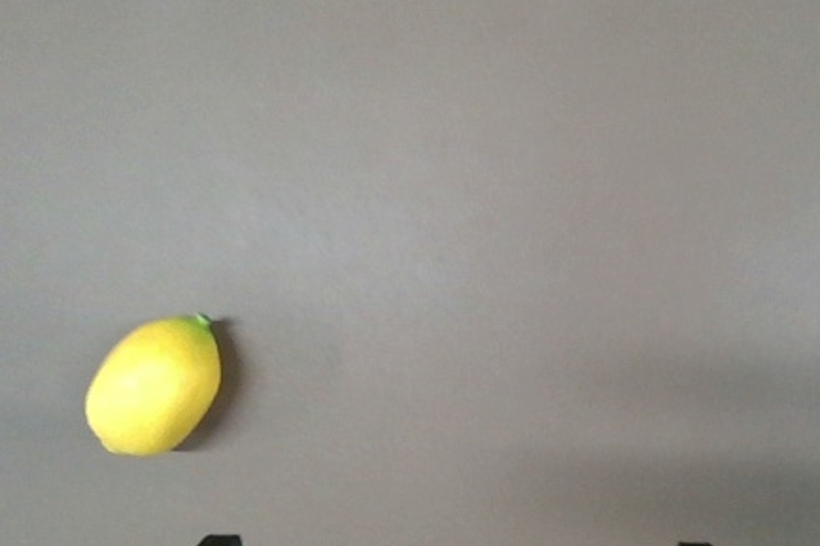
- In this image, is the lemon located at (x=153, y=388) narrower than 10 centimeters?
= yep
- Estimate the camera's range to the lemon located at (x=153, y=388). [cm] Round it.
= 41
